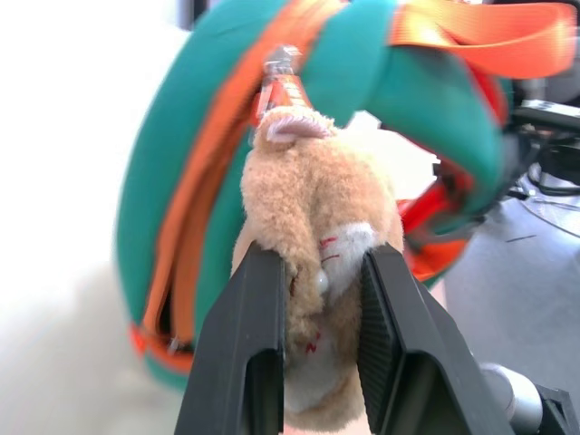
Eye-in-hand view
Prompt: Give a pixel on a tan plush charm, and its distance along the optical axis in cm. Not visible? Then just say 'skip'.
Response: (x=317, y=207), 8.0 cm

